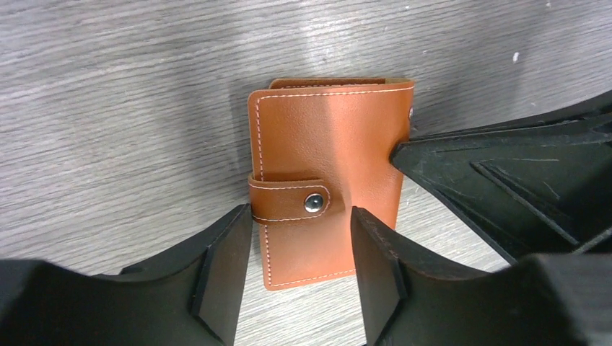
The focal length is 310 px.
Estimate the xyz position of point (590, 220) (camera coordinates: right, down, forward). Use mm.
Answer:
(112, 18, 121)

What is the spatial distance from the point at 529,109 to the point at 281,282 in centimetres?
18.3

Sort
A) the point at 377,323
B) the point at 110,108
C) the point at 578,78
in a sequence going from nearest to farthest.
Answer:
the point at 377,323
the point at 110,108
the point at 578,78

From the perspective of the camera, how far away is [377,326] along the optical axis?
0.321 ft

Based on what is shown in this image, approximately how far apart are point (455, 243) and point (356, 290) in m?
0.080

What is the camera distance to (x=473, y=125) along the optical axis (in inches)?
7.22

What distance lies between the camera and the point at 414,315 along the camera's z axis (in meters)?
0.065

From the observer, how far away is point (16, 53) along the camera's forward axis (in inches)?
4.20

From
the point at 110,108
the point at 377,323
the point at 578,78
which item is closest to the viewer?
the point at 377,323

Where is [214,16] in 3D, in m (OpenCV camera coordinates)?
(-0.036, -0.061, 0.121)

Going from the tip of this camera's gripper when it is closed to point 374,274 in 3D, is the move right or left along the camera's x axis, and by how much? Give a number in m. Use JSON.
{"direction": "right", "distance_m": 0.025}

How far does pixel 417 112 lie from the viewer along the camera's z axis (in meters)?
0.167

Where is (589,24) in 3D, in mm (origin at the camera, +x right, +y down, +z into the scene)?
(164, -87, 180)

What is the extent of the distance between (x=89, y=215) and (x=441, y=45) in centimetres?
18.4

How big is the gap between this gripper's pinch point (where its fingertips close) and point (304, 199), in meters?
0.008

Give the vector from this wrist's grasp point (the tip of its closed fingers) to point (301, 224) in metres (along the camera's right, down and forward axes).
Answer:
(0.001, 0.007, 0.004)

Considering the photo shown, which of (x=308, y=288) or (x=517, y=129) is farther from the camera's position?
(x=308, y=288)

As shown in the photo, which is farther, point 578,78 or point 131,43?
point 578,78

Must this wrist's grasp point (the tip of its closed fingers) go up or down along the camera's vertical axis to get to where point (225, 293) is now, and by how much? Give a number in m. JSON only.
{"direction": "down", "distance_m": 0.020}

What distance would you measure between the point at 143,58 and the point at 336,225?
0.114 metres

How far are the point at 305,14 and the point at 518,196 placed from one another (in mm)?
118

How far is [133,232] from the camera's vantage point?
0.145m

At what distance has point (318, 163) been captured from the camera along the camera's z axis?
0.475ft

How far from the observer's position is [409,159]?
0.152 metres

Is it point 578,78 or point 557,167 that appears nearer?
point 557,167

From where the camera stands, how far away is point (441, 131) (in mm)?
177

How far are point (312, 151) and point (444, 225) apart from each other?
0.403 feet
